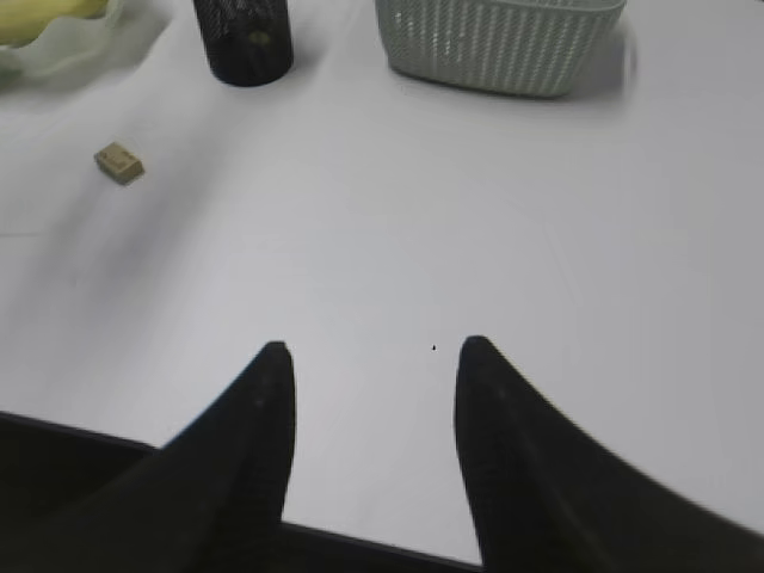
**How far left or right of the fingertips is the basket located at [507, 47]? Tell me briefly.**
Something like 4.1 inches to the right.

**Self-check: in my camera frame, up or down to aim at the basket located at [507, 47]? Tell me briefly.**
I'd say up.

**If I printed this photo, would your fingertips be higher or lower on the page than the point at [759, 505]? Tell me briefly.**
The fingertips are higher in the photo.

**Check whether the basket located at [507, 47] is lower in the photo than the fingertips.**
No.

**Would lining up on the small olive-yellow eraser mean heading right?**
no

